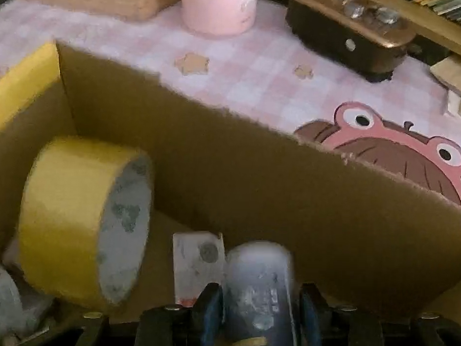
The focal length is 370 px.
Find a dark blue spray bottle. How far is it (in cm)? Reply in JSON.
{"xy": [259, 285], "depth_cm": 12.6}
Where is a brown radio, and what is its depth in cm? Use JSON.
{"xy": [349, 31], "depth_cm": 33.1}
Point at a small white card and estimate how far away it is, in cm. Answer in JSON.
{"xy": [195, 265], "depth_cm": 20.8}
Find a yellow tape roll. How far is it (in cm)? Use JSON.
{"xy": [75, 222], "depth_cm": 13.9}
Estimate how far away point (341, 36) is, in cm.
34.2
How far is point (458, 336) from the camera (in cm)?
7.3
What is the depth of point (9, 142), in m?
0.157
